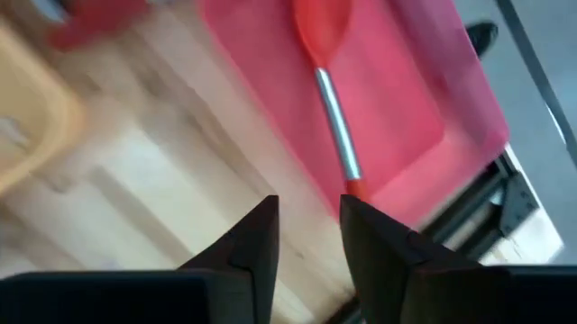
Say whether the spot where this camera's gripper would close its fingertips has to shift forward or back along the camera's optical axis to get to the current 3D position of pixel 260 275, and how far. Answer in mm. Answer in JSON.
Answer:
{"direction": "back", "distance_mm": 41}

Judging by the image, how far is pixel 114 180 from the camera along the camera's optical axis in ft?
0.851

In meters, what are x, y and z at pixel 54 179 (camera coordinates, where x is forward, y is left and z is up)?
(0.248, 0.198, -0.017)

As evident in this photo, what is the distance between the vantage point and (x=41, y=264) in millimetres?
253

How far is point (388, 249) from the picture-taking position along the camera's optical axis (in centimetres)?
6.6

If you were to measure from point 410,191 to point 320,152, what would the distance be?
11.8cm

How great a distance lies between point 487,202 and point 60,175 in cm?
43.8

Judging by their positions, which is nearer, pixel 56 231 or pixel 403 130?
pixel 56 231

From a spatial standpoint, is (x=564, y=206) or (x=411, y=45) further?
(x=564, y=206)

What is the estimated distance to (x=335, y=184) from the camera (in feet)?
1.021

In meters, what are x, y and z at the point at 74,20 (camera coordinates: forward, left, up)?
(0.190, 0.139, 0.091)

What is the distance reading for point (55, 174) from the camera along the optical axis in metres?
0.247

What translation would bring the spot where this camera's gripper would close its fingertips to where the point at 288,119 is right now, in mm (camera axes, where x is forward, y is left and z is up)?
(180, 9, 58)

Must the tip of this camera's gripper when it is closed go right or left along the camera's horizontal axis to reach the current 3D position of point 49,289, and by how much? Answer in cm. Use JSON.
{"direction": "left", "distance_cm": 3.9}

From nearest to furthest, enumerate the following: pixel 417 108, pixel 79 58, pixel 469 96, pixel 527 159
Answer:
pixel 79 58
pixel 469 96
pixel 417 108
pixel 527 159

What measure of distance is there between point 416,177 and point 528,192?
0.145 m

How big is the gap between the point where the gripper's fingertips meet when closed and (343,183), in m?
0.210

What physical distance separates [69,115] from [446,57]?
0.347 meters

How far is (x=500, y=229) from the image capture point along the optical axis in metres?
0.346

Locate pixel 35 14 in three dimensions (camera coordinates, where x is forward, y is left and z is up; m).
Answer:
(0.229, 0.198, 0.114)

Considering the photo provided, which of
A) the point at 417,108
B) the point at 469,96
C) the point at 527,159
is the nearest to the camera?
the point at 469,96

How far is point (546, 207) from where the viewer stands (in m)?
0.387

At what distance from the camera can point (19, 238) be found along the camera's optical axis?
24.7cm

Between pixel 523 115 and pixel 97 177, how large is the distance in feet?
1.565

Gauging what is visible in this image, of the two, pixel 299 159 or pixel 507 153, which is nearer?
pixel 299 159

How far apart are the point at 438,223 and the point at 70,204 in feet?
1.231

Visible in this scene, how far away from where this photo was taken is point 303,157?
29.9 centimetres
